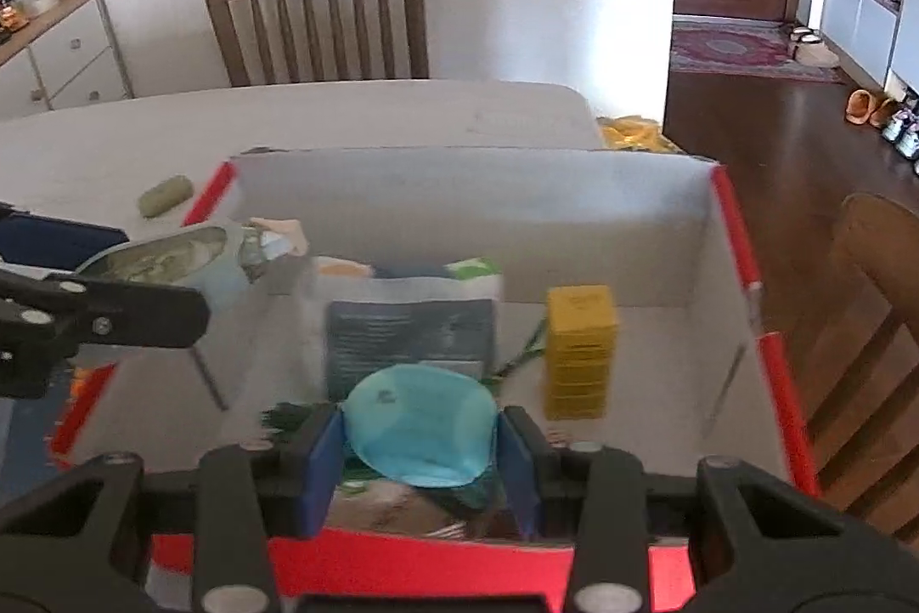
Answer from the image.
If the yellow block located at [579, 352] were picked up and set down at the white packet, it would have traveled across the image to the left.
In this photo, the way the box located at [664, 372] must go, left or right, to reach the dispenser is left.
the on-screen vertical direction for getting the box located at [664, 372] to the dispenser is up
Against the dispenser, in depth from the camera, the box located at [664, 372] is farther.
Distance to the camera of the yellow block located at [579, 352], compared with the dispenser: farther.
